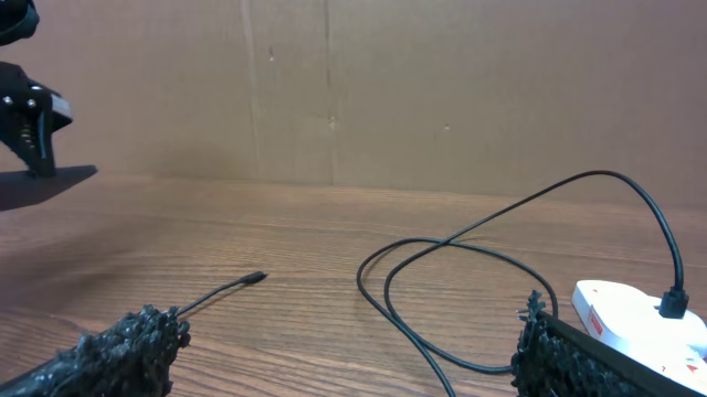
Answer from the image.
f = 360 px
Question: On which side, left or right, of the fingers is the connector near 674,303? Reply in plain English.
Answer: To line up with the connector near 674,303, the gripper must shift right.

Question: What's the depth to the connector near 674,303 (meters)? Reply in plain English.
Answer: From where the picture was taken, the connector near 674,303 is about 0.260 metres away.

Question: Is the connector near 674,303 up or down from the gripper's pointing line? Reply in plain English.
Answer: To aim directly at the connector near 674,303, the end effector must shift, in its own frame, down.

